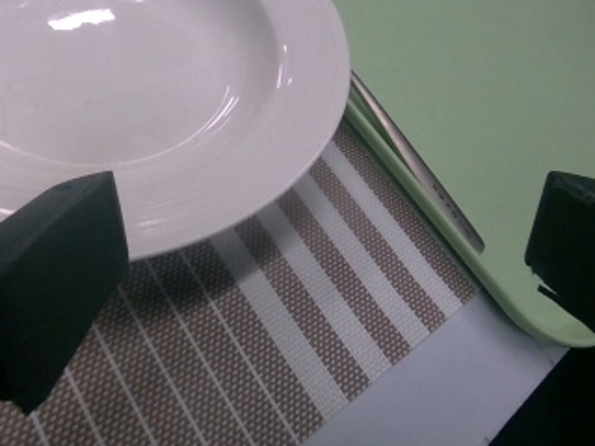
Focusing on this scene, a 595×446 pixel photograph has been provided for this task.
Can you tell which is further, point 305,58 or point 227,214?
point 305,58

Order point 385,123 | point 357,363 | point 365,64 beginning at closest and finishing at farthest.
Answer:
point 357,363, point 385,123, point 365,64

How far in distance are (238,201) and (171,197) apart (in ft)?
0.07

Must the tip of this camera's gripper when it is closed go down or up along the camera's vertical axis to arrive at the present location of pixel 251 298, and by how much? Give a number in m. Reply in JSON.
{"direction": "down", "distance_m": 0.034}

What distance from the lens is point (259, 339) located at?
15.2cm

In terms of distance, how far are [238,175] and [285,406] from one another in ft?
0.28

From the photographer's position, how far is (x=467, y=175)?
211 mm

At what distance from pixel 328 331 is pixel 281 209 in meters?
0.06

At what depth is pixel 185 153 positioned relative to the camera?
0.558 ft

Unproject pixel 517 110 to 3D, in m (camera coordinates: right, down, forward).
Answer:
(0.135, -0.069, 0.244)

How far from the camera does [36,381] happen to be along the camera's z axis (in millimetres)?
63

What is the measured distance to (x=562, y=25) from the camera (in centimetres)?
29.9

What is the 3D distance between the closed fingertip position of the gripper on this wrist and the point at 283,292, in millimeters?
65

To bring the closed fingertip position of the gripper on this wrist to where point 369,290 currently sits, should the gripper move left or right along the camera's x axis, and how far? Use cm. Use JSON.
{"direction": "right", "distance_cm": 2.5}

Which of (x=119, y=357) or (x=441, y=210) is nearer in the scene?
(x=119, y=357)

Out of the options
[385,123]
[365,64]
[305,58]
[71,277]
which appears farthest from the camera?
[365,64]

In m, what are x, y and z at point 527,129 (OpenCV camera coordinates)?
(0.138, -0.056, 0.239)

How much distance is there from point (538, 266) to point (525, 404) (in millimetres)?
114

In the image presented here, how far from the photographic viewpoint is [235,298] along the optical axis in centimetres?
15.7

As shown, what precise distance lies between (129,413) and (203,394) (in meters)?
0.02

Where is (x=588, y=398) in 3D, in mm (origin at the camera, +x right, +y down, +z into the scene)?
(126, 76, 171)

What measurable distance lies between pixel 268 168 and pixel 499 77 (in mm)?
190

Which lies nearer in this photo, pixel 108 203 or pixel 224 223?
pixel 108 203

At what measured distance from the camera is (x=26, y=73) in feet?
0.56

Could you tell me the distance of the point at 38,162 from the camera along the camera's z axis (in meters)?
0.15

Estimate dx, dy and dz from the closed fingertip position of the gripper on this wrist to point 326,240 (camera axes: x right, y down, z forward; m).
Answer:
(0.007, 0.012, 0.069)

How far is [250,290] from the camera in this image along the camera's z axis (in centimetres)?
15.9
